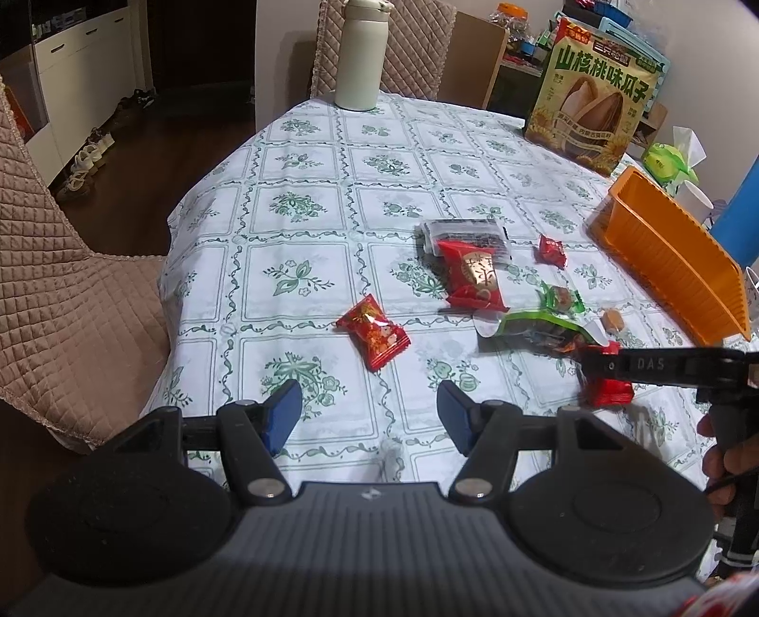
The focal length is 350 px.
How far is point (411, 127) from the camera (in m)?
0.463
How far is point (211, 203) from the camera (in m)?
0.311
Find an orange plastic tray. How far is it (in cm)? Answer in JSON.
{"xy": [660, 240], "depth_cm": 29.8}
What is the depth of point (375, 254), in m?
0.298
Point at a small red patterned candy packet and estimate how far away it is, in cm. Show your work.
Pixel: (385, 339)
Edges: (352, 308), (392, 357)
Span in pixels = √((392 − 352)² + (357 − 308)²) = 63 px
Physical span ≈ 4.4 cm
Depth = focal length × physical span / span in pixels = 350 × 4.4 / 63 = 24.4 cm
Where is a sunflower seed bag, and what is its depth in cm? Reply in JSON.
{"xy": [597, 88], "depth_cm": 40.6}
